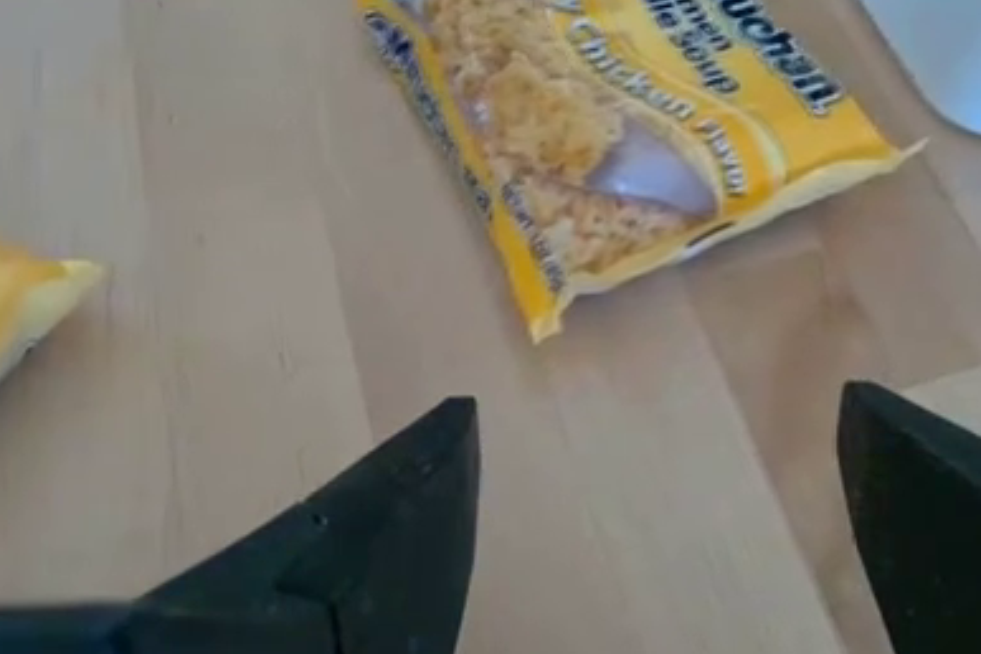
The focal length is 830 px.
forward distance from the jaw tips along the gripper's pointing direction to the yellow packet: 13.2 cm
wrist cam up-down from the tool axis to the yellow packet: up by 3.1 cm
